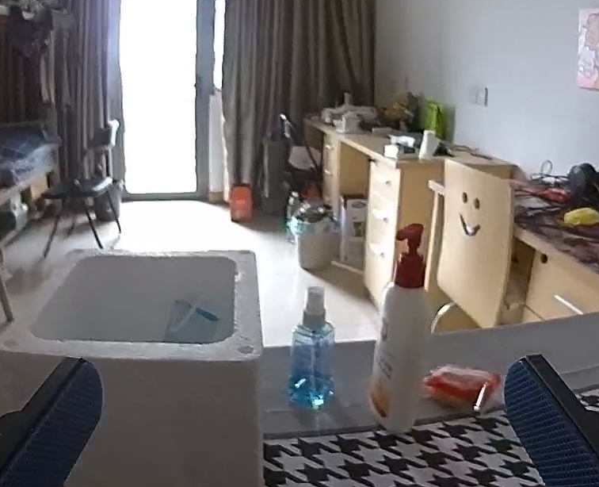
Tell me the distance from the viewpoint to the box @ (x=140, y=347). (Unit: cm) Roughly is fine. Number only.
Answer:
26
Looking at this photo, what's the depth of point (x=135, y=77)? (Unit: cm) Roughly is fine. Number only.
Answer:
339
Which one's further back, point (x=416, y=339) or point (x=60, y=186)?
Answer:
point (x=60, y=186)
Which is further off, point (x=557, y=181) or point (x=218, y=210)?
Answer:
point (x=218, y=210)
